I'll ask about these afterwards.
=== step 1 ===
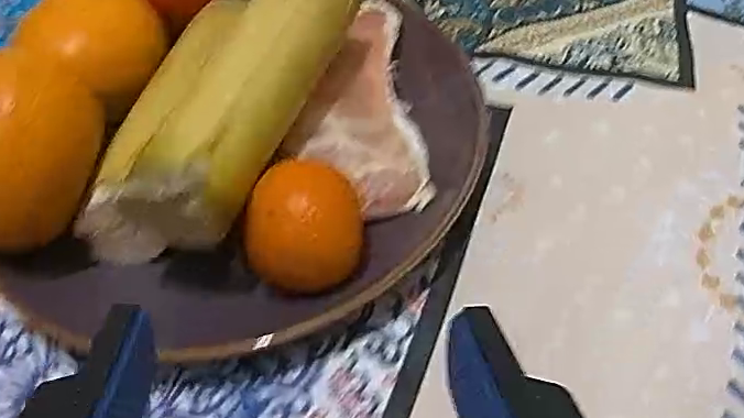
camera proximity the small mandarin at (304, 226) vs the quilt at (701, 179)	the small mandarin
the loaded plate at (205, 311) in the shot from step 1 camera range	19.6 cm
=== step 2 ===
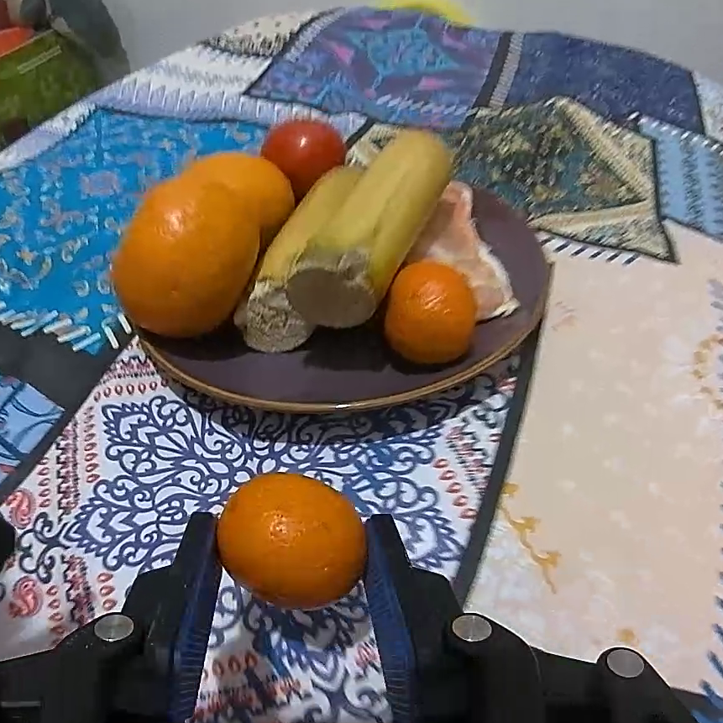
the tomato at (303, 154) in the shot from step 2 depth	25.1 cm
